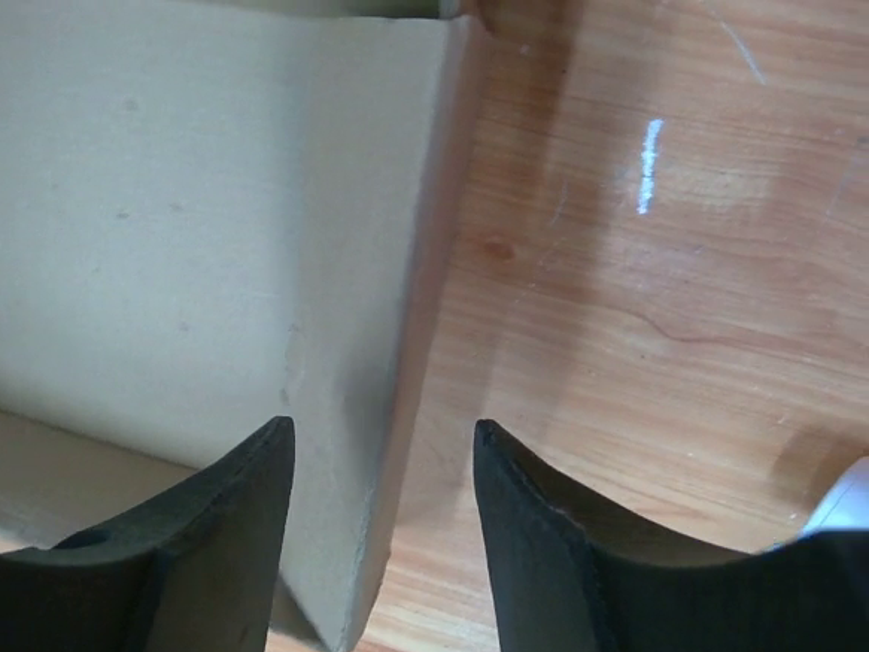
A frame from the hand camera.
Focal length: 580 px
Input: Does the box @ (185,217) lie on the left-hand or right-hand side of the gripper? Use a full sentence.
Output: Relative to the gripper, the box is on the left.
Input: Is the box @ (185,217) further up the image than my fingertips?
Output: Yes.
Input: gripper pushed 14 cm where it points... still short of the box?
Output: No.
